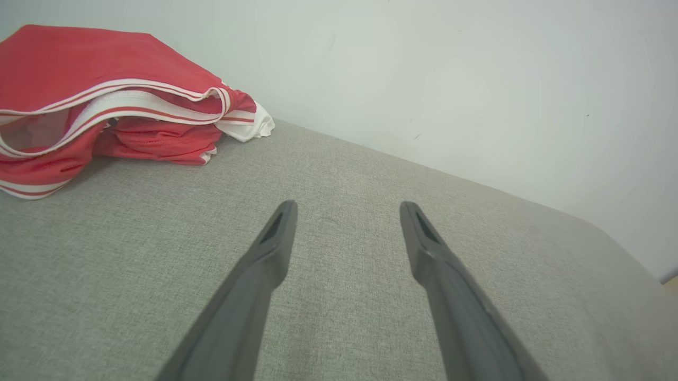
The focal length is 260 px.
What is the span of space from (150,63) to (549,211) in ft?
2.288

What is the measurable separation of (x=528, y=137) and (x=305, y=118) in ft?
1.886

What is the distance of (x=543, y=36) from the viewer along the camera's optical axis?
536mm

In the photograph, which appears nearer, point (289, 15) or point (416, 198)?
point (416, 198)

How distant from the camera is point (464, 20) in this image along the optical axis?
0.522 m

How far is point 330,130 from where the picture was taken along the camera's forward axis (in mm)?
649

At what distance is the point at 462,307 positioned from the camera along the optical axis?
0.220 feet

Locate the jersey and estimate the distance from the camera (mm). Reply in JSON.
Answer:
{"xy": [106, 63], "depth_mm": 222}

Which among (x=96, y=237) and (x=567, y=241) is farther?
(x=567, y=241)

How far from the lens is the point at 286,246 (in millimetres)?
88

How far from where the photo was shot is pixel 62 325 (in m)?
0.144

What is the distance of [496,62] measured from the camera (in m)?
0.564

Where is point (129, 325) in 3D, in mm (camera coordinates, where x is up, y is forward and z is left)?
(-89, 155, 130)

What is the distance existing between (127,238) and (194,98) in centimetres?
13.6

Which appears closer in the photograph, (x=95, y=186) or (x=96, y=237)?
(x=96, y=237)

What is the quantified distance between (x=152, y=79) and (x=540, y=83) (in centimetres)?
74.4

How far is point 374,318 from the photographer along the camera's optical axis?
0.202 m

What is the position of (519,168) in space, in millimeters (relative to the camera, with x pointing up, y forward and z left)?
(42, 707, -500)
